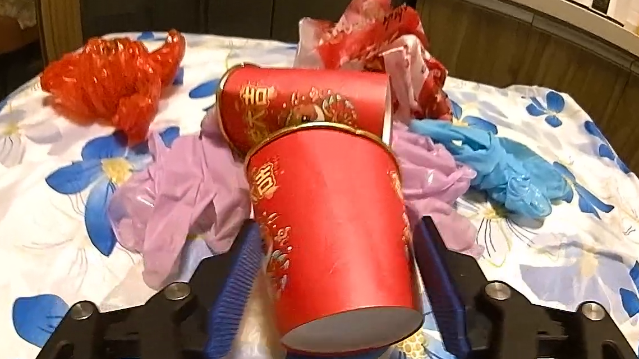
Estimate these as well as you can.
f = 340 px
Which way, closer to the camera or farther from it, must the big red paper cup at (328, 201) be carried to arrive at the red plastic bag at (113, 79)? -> farther
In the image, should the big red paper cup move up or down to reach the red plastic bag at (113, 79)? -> up
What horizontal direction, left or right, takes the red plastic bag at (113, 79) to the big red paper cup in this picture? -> right
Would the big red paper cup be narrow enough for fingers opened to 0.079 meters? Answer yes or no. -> yes
